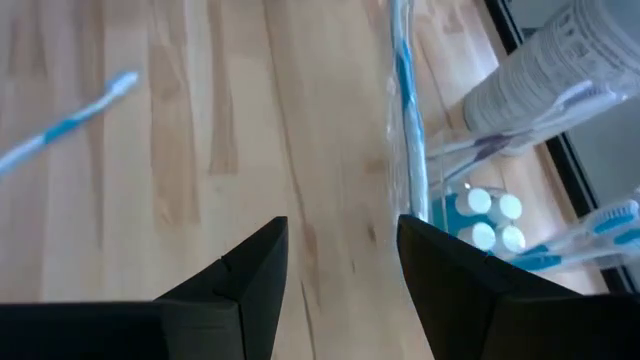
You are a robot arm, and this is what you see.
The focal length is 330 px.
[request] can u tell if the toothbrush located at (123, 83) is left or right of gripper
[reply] left
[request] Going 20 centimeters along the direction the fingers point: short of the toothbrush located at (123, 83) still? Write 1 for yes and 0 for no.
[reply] 1
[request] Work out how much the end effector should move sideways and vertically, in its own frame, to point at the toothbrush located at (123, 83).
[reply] left 21.9 centimeters and up 2.9 centimeters
